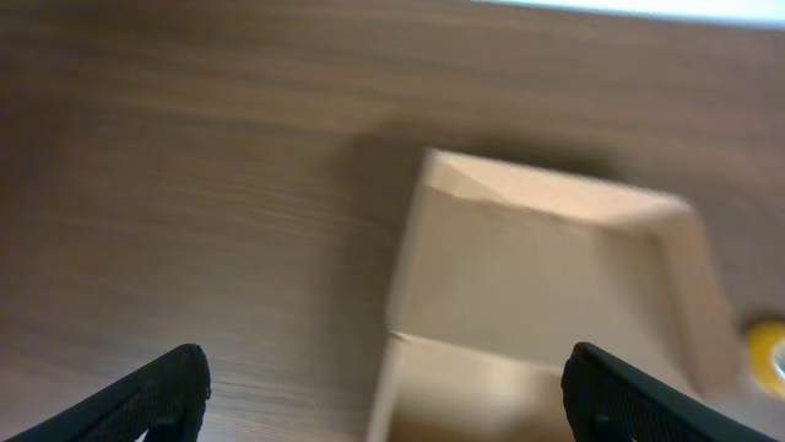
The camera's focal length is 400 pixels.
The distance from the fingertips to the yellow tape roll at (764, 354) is 14.9 in.
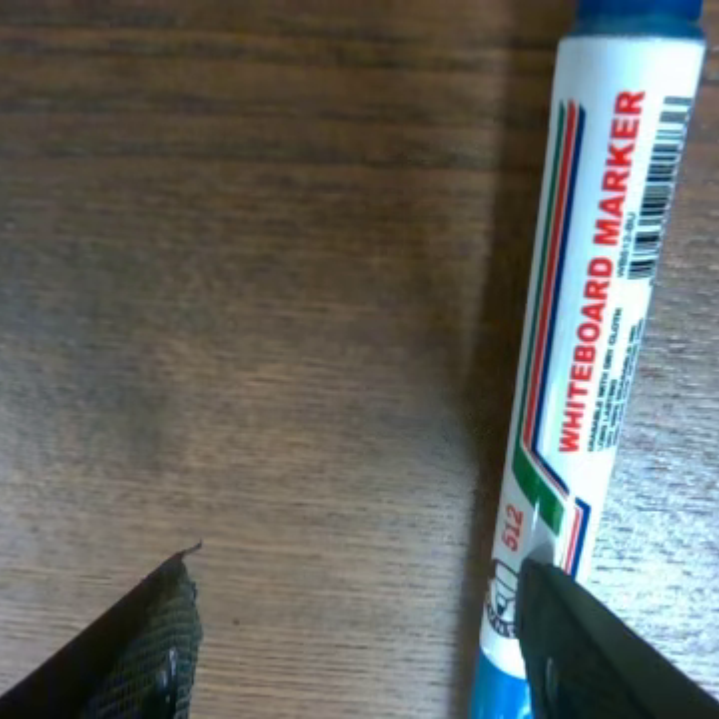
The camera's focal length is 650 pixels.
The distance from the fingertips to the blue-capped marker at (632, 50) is 3.1 in.
